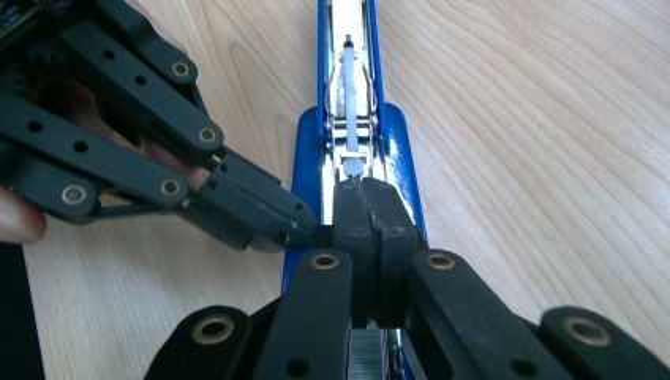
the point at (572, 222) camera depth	141 mm.
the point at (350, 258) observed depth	70 mm.
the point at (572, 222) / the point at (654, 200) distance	37 mm.
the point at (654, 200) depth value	143 mm.
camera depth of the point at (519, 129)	161 mm.
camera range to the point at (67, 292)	142 mm.
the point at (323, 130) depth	131 mm.
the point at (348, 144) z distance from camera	121 mm.
